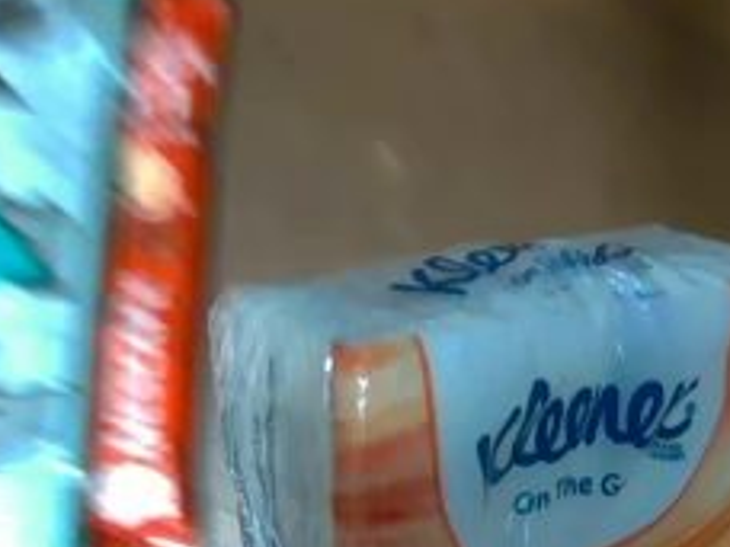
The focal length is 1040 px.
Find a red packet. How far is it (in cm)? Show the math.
Pixel: (145, 436)
Opposite edges: (110, 267), (203, 273)
Size in pixels = sqrt((203 - 110)**2 + (273 - 267)**2) = 93 px
Actual size ~ 2.4 cm
Depth = focal length * actual size / size in pixels = 1040 * 2.4 / 93 = 26.8 cm
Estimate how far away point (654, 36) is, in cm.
27.1
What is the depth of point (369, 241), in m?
0.28
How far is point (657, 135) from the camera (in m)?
0.27
